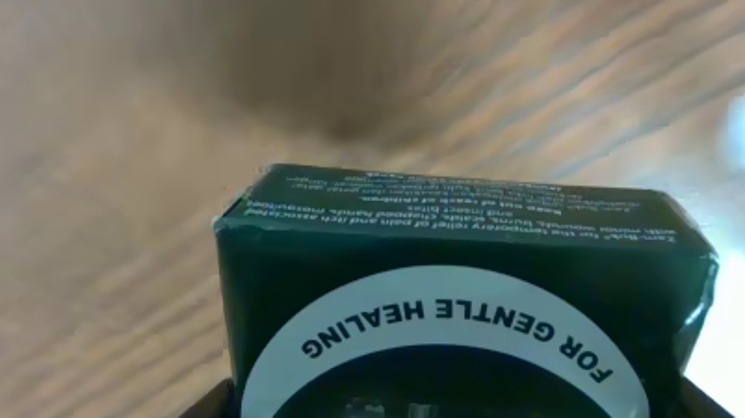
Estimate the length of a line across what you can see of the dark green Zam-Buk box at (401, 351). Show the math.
Physical size ≈ 5.6 cm
Edge pixels: (232, 339), (680, 372)
Apparent size = √((680 − 232)² + (372 − 339)²) = 449 px
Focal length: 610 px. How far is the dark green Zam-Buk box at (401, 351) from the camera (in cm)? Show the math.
Depth = focal length × physical size / apparent size = 610 × 5.6 / 449 = 7.6 cm
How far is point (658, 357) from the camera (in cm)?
7.4
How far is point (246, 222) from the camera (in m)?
0.072
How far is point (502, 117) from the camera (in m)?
0.208
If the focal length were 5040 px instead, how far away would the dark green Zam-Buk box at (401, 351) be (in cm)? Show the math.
Depth = focal length × physical size / apparent size = 5040 × 5.6 / 449 = 62.9 cm
